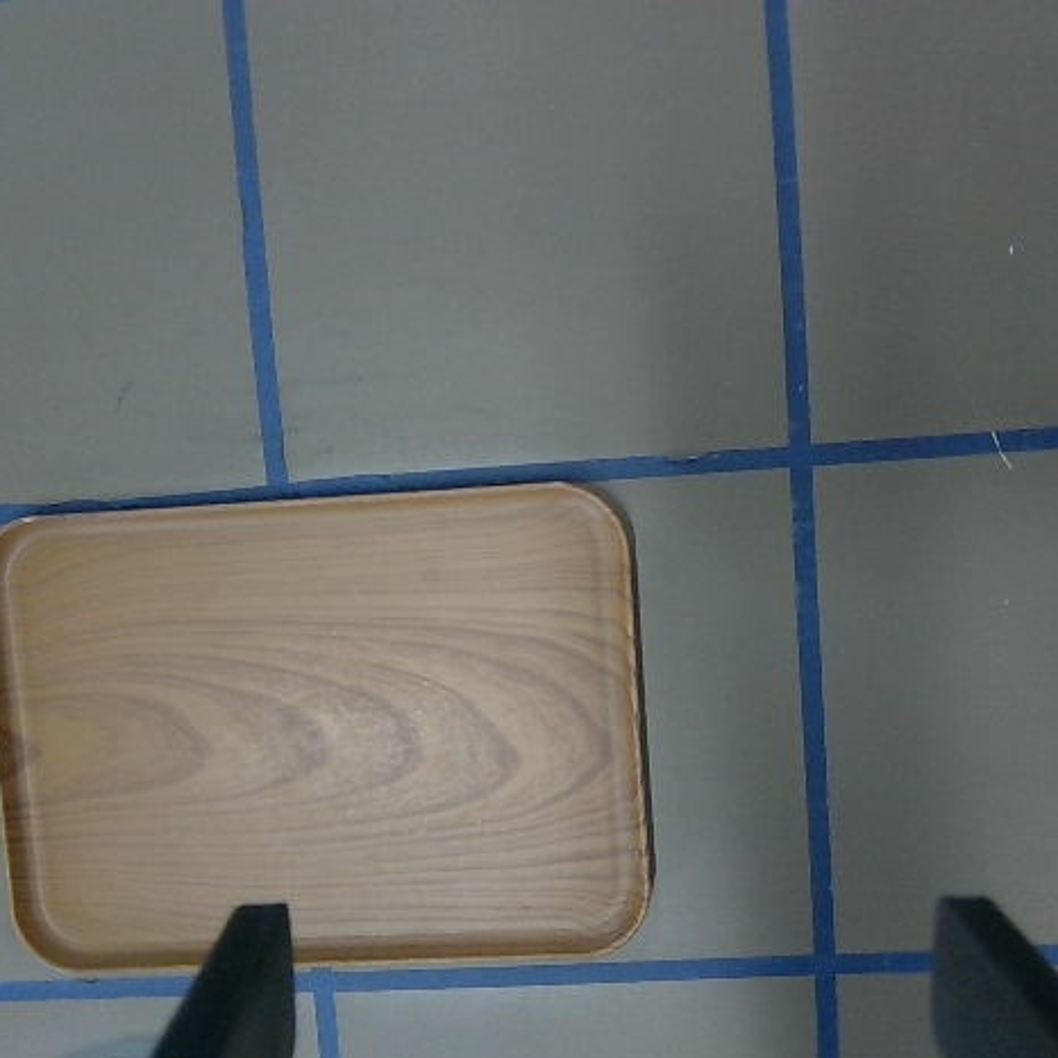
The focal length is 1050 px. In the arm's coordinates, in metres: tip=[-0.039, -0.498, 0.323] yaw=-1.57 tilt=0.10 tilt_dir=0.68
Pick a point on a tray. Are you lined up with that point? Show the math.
Tray: at (348, 709)
Spot straight below the gripper: (600, 644)
Offset right in the image ≈ -0.121 m
Offset up in the image ≈ -0.031 m
Image right, in the arm's axes = (cos(yaw), sin(yaw)) = (cos(-1.57), sin(-1.57)) = (0.001, -1.000)
Image up, in the arm's axes = (-sin(yaw), cos(yaw)) = (1.000, 0.001)
Move = offset right × image right + offset up × image up = -0.121 × (0.001, -1.000) + (-0.031) × (1.000, 0.001) = (-0.031, 0.121) m
Goal = tip + move = (-0.039, -0.498) + (-0.031, 0.121) = (-0.070, -0.377) m
Length of the move = √((-0.031)² + 0.121²) = 0.125 m
Lined up (within 0.02 m)? 0.125 ≥ 0.02, so no
